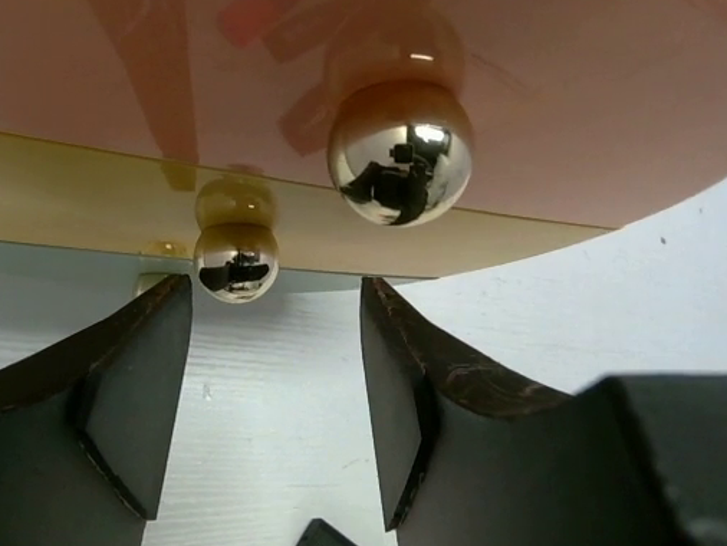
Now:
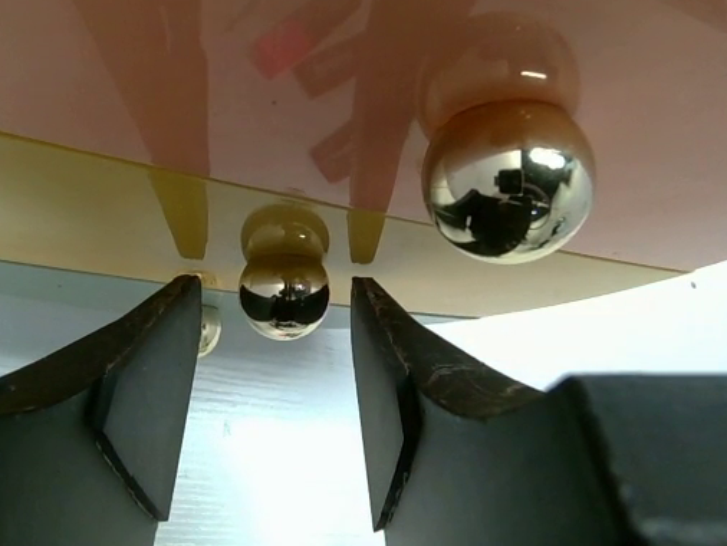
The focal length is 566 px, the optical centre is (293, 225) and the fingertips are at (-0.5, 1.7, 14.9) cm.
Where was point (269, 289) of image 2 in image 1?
[222, 256]
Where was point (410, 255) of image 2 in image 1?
[348, 221]
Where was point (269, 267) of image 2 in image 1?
[221, 236]
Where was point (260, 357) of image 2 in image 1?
[235, 322]
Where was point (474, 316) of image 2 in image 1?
[433, 277]
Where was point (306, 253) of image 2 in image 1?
[256, 222]
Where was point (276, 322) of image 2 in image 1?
[230, 287]
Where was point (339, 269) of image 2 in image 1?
[288, 236]
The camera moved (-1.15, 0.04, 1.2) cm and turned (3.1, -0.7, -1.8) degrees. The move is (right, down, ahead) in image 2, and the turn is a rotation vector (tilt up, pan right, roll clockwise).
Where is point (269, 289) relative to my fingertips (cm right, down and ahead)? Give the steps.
In image 1: (222, 256)
Lens distortion: small
Without the rotation = (222, 256) rotated by (-3.1, 0.7, 1.8) degrees = (227, 285)
Disparity in x = 227 - 269 = -42 px
Pixels from centre = 227 - 293 = -66 px
Depth = (focal length * move right - pixels from centre * move ahead) / disparity = (566 * (-1.15) - (-66) * 1.2) / (-42) = (-650.9 - (-79.2)) / (-42) = -571.7 / (-42) = 13.6 cm
Right of the camera = (x - centre x) * depth / focal length = (269 - 293) * 13.6 / 566 = -0.6 cm
Down from the camera = (y - centre y) * depth / focal length = (289 - 225) * 13.6 / 566 = 1.5 cm
From the fingertips = (right, down, depth) - fingertips = (-0.6, 1.5, 13.6) - (-0.5, 1.7, 14.9) = (-0.1, -0.2, -1.3) cm
Between the fingers? maybe
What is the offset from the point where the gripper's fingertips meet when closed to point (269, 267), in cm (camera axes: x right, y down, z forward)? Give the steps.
In image 1: (221, 236)
Lens distortion: small
Without the rotation = (221, 236) rotated by (-3.1, 0.7, 1.8) degrees = (227, 264)
Disparity in x = 227 - 269 = -42 px
Pixels from centre = 227 - 293 = -66 px
Depth = (focal length * move right - pixels from centre * move ahead) / disparity = (566 * (-1.15) - (-66) * 1.2) / (-42) = (-650.9 - (-79.2)) / (-42) = -571.7 / (-42) = 13.6 cm
Right of the camera = (x - centre x) * depth / focal length = (269 - 293) * 13.6 / 566 = -0.6 cm
Down from the camera = (y - centre y) * depth / focal length = (267 - 225) * 13.6 / 566 = 1.0 cm
From the fingertips = (right, down, depth) - fingertips = (-0.6, 1.0, 13.6) - (-0.5, 1.7, 14.9) = (-0.1, -0.7, -1.3) cm
Between the fingers? maybe
